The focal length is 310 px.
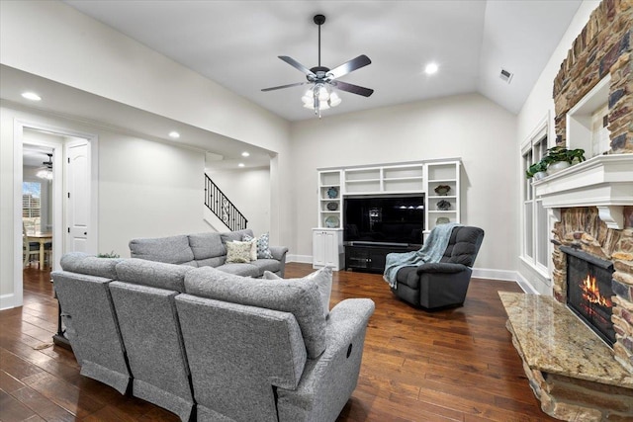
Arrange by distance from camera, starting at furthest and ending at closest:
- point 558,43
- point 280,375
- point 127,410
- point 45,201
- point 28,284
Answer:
point 45,201, point 28,284, point 558,43, point 127,410, point 280,375

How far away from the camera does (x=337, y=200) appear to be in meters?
6.73

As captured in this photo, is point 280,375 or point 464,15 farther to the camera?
point 464,15

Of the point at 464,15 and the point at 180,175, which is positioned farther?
the point at 180,175

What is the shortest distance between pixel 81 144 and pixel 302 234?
4.50 meters

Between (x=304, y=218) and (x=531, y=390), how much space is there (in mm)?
5541

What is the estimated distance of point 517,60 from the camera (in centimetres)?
376

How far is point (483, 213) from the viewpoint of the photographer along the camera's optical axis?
555cm

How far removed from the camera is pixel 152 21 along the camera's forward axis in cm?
349

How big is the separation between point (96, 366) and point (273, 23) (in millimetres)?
3728

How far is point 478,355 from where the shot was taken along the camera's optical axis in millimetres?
2645

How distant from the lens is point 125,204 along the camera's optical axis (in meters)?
5.16

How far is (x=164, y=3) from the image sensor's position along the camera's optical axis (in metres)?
3.22

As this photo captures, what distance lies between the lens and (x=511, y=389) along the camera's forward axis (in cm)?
214

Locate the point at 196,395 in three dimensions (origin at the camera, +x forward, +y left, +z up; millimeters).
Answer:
(1722, 673, -1036)

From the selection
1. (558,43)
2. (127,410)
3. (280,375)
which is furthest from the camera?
(558,43)

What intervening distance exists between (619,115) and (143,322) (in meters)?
3.14

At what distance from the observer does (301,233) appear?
7305mm

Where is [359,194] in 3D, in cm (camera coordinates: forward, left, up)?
(638, -89, 35)

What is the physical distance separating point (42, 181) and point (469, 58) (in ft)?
38.5

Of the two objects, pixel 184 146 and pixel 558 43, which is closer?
pixel 558 43

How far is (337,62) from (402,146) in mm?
2386

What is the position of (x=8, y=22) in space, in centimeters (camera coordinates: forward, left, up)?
(279, 280, 171)
